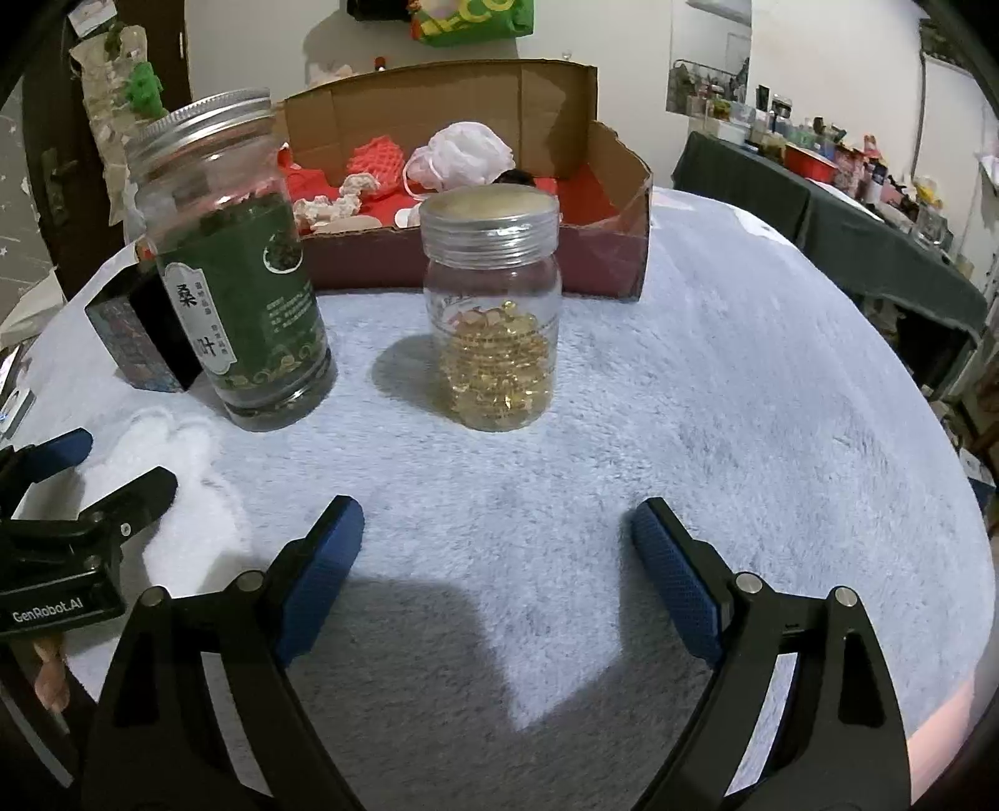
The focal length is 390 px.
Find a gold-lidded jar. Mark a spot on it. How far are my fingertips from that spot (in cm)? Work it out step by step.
Where the fingertips would meet: pixel (499, 504), depth: about 12.9 cm
Gold-lidded jar: pixel (491, 240), depth: about 9.2 cm
Ahead = object depth - fingertip depth = 9.2 - 12.9 = -3.7 cm
Right of the fingertips: about -0.2 cm
Down from the fingertips: about -7.6 cm
Distance = sqrt(ahead^2 + right^2 + down^2) = sqrt((-3.7)^2 + (-0.2)^2 + (-7.6)^2) = 8.5 cm
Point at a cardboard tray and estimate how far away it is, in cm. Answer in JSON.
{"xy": [539, 105], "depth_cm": 31.0}
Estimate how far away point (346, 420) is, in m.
0.142
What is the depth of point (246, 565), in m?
0.098
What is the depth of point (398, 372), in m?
0.160
